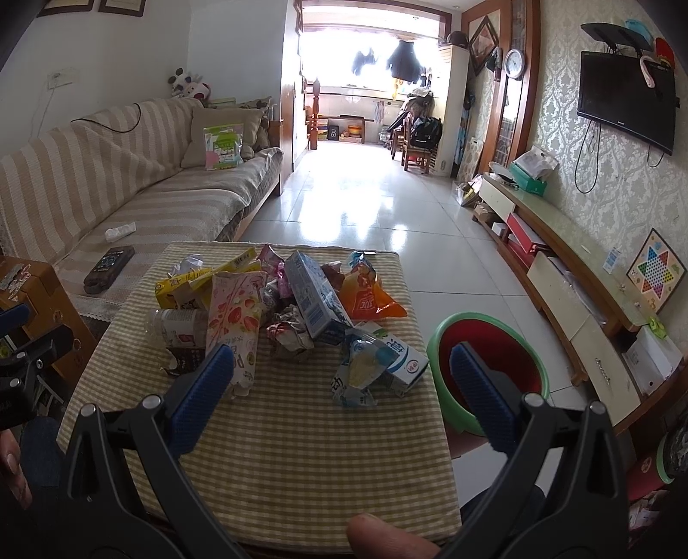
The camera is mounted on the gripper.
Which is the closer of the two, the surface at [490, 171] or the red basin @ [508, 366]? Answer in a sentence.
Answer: Between the surface at [490, 171] and the red basin @ [508, 366], the one that comes first in depth is the red basin @ [508, 366].
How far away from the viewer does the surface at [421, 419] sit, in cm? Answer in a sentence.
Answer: Along the camera's viewing axis, the surface at [421, 419] is 27.9 centimeters out.
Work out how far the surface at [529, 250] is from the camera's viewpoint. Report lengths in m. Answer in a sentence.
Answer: The surface at [529, 250] has a depth from the camera of 1.151 meters.
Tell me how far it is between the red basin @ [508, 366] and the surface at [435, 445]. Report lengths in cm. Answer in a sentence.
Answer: The vector from the red basin @ [508, 366] to the surface at [435, 445] has a length of 30.2 centimeters.
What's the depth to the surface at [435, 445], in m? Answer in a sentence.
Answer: The camera sees the surface at [435, 445] at a depth of 0.250 meters.
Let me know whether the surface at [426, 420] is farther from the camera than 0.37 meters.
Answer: no
